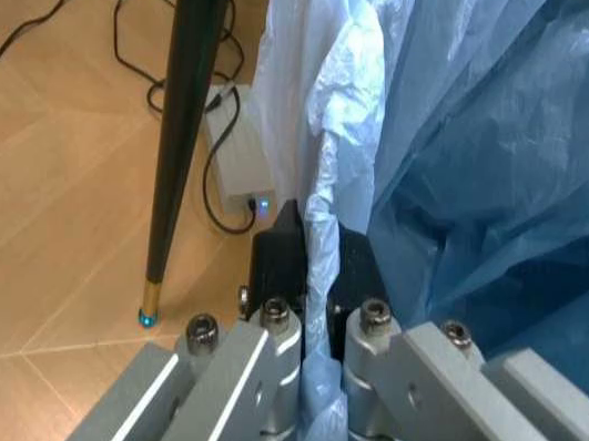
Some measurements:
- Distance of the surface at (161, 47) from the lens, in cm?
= 93
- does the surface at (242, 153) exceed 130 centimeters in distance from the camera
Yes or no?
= No
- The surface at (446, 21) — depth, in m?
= 0.15
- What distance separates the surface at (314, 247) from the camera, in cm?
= 10
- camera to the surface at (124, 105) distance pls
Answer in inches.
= 32
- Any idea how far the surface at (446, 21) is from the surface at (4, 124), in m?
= 0.84
